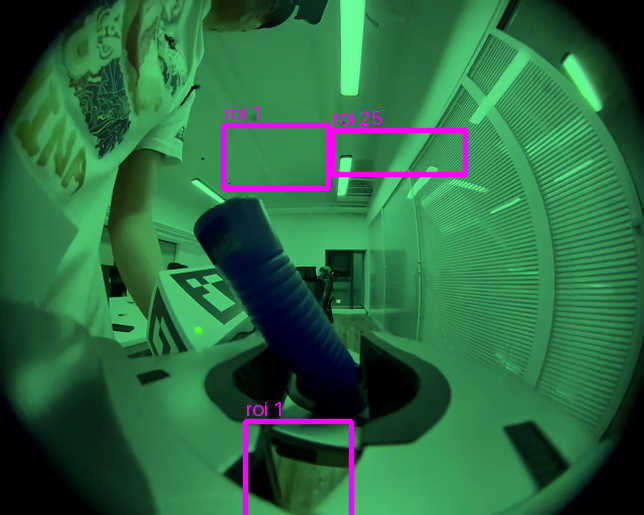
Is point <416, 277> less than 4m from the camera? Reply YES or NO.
YES

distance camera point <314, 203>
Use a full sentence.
The distance from the camera to point <314, 203> comes out to 4.1m.

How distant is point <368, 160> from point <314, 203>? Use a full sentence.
Between point <314, 203> and point <368, 160>, the distance is 1.8m.

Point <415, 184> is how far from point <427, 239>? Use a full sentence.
The direct distance between point <427, 239> and point <415, 184> works out to 0.7m.

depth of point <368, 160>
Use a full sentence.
The distance from the camera to point <368, 160> comes out to 3.1m.

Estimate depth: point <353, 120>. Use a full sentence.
The z-distance from the camera to point <353, 120> is 2.1m.

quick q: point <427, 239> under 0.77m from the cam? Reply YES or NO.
NO

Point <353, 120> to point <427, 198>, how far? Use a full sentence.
Point <353, 120> and point <427, 198> sit about 2.1m from each other.

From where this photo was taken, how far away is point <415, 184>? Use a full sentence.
As far as I can tell, point <415, 184> is 1.6m from the camera.

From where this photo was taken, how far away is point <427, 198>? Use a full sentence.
Looking through the camera, point <427, 198> is about 1.3m away.

